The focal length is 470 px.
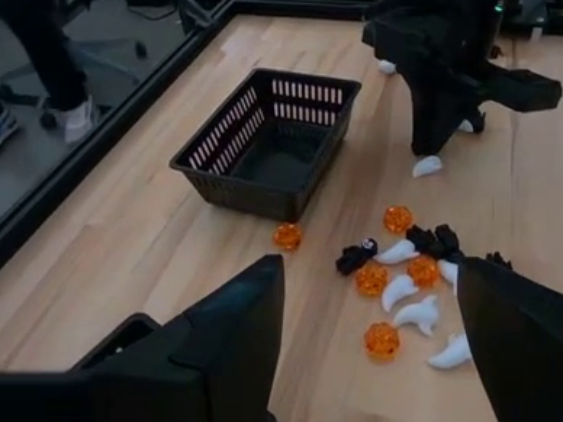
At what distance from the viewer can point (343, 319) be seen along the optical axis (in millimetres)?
323

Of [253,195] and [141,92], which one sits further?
[141,92]

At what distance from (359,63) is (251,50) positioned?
0.485 ft

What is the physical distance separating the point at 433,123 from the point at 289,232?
160mm

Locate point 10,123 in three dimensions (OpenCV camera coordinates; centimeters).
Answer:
(-113.6, -37.1, 212.6)

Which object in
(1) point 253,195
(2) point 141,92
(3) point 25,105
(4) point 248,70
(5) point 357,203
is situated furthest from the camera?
(3) point 25,105

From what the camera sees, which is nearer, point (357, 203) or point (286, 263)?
point (286, 263)

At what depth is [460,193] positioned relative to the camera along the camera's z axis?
391 millimetres

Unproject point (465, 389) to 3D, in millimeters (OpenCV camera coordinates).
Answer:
(112, 109, 276)

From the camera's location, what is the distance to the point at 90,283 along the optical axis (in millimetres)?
378

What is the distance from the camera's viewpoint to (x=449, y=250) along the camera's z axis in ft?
1.114

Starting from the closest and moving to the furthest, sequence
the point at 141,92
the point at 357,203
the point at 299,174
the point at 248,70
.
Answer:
the point at 357,203
the point at 299,174
the point at 141,92
the point at 248,70

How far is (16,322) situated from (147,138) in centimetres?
21.9

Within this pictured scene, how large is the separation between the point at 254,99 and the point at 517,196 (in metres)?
0.263

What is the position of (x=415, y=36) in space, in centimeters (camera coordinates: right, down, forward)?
(9.8, -12.8, 33.2)

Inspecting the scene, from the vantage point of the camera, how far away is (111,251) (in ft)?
1.308

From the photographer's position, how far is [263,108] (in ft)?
1.578

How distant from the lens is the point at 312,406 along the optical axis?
0.936 feet

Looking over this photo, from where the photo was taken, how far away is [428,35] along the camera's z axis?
1.092ft

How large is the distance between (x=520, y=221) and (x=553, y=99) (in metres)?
0.098

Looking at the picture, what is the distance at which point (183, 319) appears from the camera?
76 millimetres

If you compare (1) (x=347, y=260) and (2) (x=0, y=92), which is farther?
(2) (x=0, y=92)

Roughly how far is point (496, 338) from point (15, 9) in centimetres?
205.4
